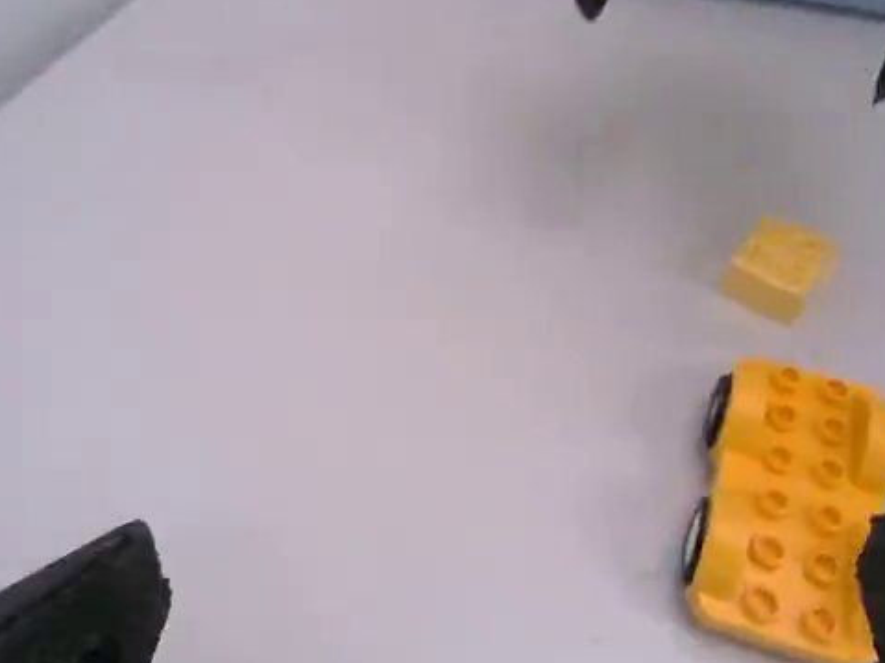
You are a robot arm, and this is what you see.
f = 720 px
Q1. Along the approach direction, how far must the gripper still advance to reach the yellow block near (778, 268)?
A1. 19.4 centimetres

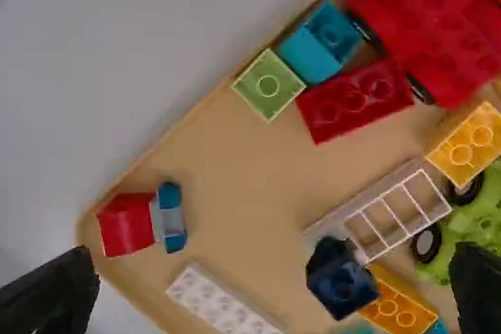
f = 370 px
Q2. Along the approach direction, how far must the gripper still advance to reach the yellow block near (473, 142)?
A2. 12.8 centimetres

